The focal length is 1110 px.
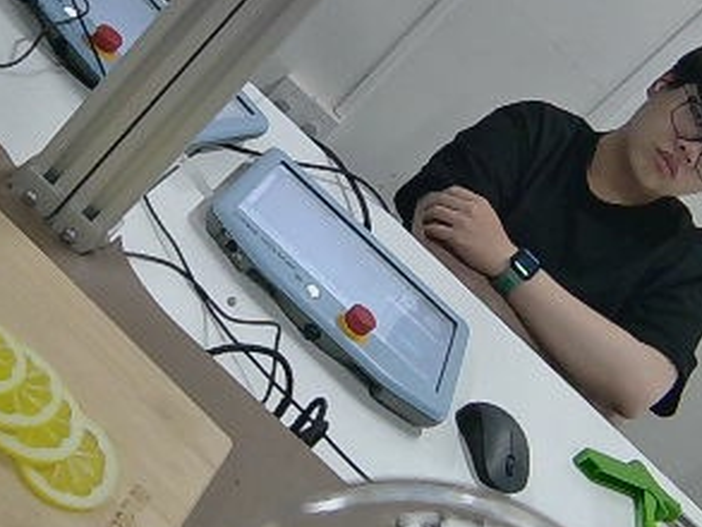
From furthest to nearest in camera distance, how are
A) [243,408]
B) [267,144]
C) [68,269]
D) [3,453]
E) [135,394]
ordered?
[267,144], [243,408], [68,269], [135,394], [3,453]

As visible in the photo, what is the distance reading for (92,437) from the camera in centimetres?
54.7

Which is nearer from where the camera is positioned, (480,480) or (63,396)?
(63,396)

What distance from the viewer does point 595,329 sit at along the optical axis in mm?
1454

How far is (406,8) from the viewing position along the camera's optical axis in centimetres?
247.3

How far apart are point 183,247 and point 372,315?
0.190m

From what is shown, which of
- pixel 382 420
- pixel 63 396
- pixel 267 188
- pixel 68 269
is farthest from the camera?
pixel 267 188

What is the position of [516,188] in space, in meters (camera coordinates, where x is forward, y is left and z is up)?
(1.602, -0.237, 0.109)

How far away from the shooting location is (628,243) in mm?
1596

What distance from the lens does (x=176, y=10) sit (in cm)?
59.9

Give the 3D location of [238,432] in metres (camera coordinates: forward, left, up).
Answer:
(0.671, 0.068, -0.100)

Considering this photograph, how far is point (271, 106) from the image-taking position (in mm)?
1345

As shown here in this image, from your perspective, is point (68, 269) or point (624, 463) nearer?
point (68, 269)

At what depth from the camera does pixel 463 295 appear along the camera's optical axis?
1.359 m

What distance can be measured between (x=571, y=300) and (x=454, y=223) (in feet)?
0.598

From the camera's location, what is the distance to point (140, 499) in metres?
0.552

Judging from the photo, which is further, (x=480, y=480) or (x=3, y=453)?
(x=480, y=480)

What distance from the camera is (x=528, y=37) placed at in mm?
2450

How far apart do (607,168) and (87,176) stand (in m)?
1.097

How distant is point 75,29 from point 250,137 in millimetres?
230

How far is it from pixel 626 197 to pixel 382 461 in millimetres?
775

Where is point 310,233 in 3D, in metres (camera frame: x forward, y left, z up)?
(1.110, 0.041, 0.030)

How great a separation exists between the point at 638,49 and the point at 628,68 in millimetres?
47
